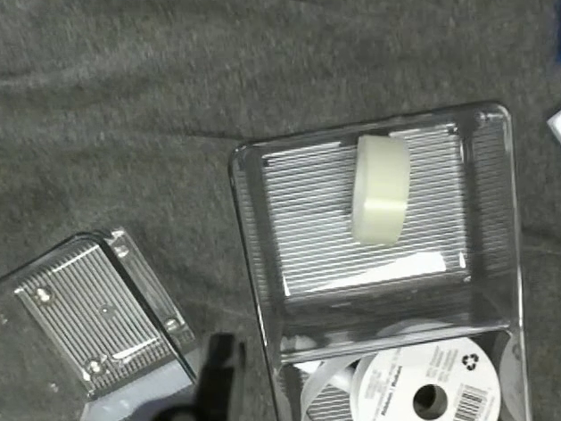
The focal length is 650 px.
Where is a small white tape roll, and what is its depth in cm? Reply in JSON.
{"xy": [384, 155], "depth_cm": 30.7}
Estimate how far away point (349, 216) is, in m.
0.361
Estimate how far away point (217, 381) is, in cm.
13.3
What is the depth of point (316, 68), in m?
0.338
